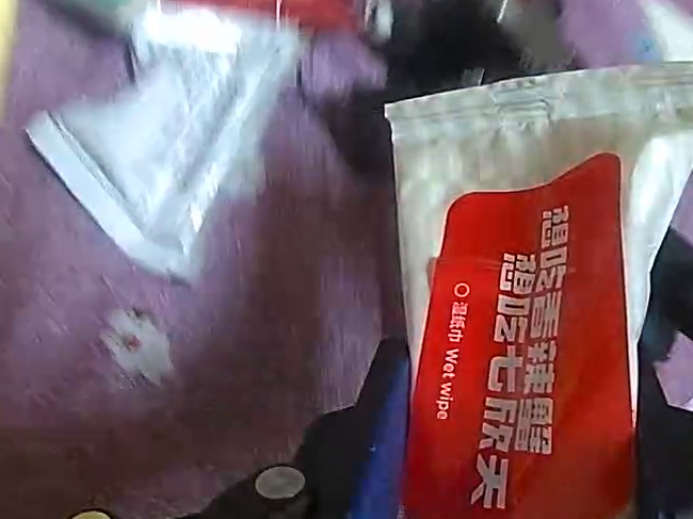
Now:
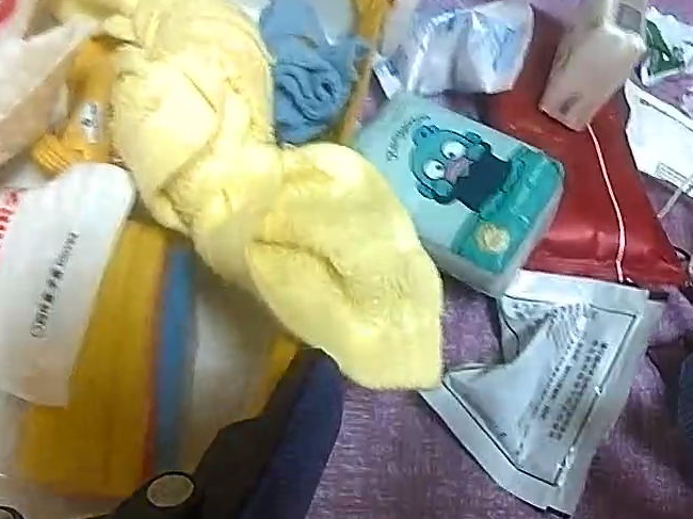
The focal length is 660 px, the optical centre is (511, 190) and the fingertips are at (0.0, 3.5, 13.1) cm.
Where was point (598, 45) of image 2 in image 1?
out of view
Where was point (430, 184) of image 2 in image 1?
out of view
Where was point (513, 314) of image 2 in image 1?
[149, 58]
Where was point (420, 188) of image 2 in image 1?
out of view
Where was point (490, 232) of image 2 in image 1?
out of view
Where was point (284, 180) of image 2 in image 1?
out of view
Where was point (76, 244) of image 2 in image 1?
out of view
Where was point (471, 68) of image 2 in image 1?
out of view
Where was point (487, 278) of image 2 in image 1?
[112, 9]
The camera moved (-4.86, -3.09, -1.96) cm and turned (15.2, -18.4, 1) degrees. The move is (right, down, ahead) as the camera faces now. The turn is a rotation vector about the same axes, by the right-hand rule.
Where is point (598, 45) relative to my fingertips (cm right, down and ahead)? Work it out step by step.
Same point in image 1: out of view, so can't triangulate
Estimated depth ≈ 24.8 cm
Right of the camera ≈ 3.4 cm
Down from the camera ≈ -5.6 cm
From the fingertips = (right, down, depth) − fingertips = (3.4, -5.6, 24.8) − (0.0, 3.5, 13.1) = (3.4, -9.1, 11.7) cm
Would the fingertips close on that exact spot? no
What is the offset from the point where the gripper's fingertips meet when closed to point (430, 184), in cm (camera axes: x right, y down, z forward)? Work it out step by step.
Same point in image 1: out of view, so can't triangulate
Estimated depth ≈ 22.0 cm
Right of the camera = (x − centre x) × depth / focal length = (430 − 511) × 22.0 / 660 = -2.7 cm
Down from the camera = (y − centre y) × depth / focal length = (184 − 190) × 22.0 / 660 = -0.2 cm
From the fingertips = (right, down, depth) − fingertips = (-2.7, -0.2, 22.0) − (0.0, 3.5, 13.1) = (-2.7, -3.7, 8.9) cm
Would the fingertips close on that exact spot? no
